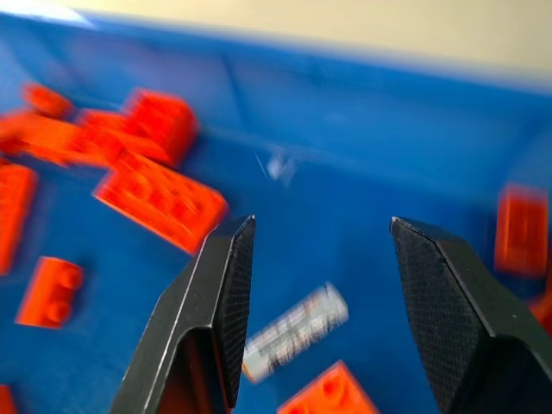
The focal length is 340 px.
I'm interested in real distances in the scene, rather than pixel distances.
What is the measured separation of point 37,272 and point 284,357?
14.3 centimetres

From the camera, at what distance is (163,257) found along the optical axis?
0.174 metres

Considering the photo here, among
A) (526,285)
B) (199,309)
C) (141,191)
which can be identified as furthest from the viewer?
(141,191)

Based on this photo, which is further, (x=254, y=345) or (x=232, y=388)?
(x=254, y=345)

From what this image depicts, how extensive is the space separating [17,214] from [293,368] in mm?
180

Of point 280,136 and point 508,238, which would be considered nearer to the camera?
point 508,238

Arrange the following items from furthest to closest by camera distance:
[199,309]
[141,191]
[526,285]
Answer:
[141,191] > [526,285] > [199,309]

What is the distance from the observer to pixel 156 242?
0.178 metres

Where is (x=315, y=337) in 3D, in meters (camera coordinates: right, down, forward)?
(0.018, 0.054, 0.140)

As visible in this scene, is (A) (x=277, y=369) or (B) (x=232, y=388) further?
(A) (x=277, y=369)

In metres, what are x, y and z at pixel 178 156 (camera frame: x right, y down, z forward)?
(-0.053, -0.028, 0.192)

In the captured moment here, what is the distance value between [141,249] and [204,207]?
4.2 centimetres

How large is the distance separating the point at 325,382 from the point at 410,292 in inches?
1.90

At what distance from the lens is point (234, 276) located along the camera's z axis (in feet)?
0.238

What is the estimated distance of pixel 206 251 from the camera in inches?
2.90

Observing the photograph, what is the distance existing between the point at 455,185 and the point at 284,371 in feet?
0.371

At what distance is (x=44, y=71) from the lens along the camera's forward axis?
23.6cm

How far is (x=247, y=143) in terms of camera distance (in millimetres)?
192

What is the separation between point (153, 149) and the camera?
0.187m

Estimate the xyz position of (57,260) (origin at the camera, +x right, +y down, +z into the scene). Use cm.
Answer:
(-10.7, 2.7, 16.9)

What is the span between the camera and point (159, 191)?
0.583 feet

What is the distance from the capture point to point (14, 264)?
189 mm

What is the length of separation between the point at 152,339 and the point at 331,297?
98 millimetres
